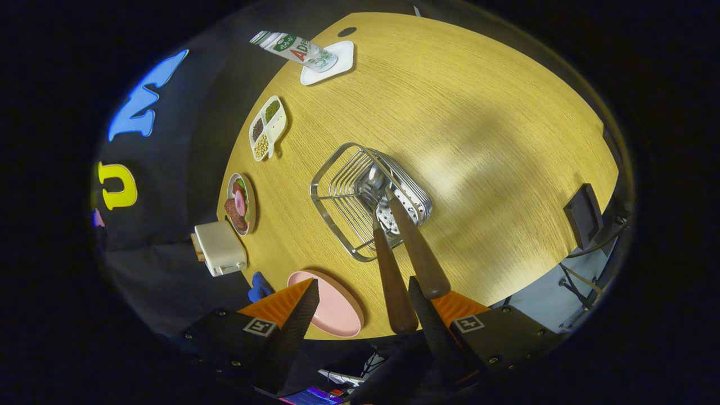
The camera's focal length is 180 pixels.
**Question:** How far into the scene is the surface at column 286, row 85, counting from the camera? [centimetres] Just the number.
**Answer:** 32.4

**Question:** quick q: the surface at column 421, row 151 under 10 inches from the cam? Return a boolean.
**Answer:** True

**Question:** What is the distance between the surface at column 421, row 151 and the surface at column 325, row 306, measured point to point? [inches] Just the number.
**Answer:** 15.1

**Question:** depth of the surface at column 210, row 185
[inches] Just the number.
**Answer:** 23.0

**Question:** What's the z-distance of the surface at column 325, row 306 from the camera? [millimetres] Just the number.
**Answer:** 342

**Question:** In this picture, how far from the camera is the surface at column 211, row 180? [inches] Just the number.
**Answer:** 22.4

